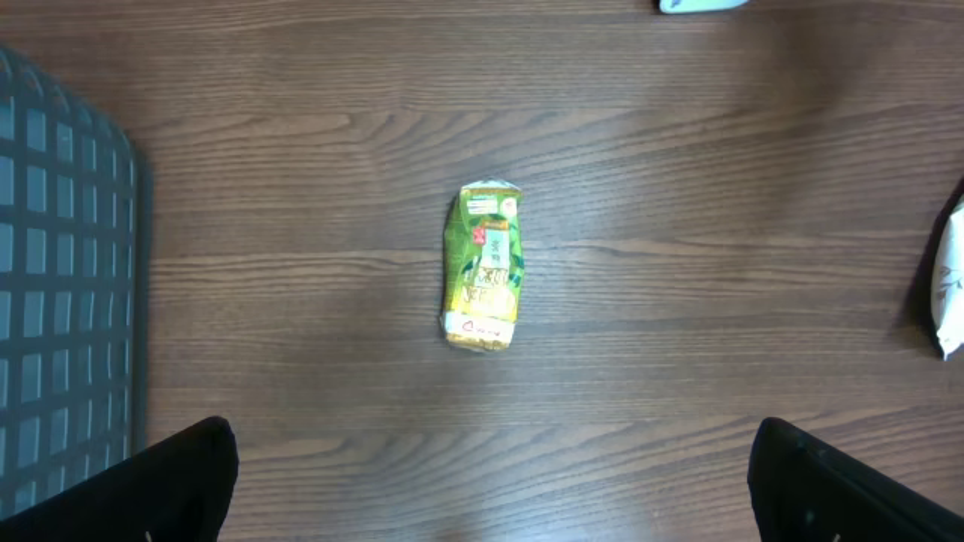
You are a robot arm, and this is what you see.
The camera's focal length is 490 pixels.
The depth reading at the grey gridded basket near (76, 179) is 0.328 meters.
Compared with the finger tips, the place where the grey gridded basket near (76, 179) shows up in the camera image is higher.
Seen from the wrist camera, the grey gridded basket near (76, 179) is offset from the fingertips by 0.276 meters to the left.
